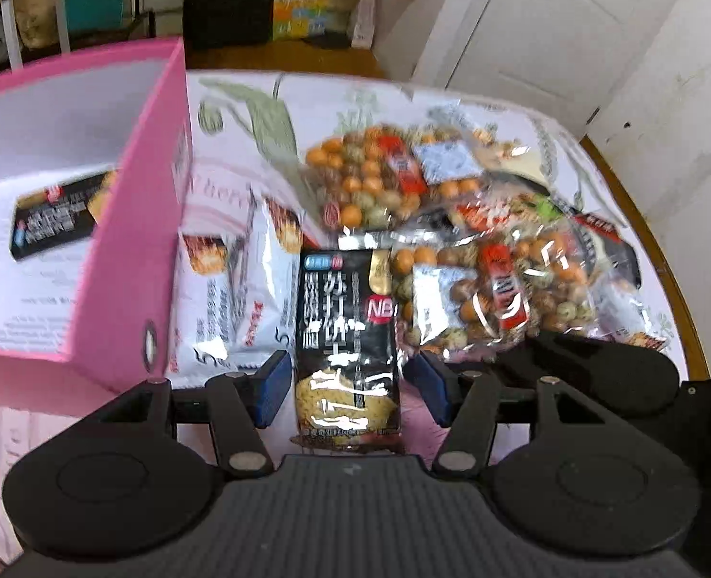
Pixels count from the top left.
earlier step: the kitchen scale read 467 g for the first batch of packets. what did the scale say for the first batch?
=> it read 467 g.
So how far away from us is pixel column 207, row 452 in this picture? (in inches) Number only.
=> 6.2
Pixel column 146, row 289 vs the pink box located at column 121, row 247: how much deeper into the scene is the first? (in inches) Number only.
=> 1.3
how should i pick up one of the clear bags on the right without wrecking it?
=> grip it gently and lift slowly, so the plastic doesn't tear and the round bits inside don't get crushed.
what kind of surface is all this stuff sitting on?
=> it's all on a table with a white covering that has a plant print on it.
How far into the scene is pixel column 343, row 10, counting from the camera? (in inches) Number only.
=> 51.1
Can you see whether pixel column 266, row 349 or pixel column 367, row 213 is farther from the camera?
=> pixel column 367, row 213
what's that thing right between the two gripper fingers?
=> it's a black snack packet with white writing and a picture of food near the bottom.
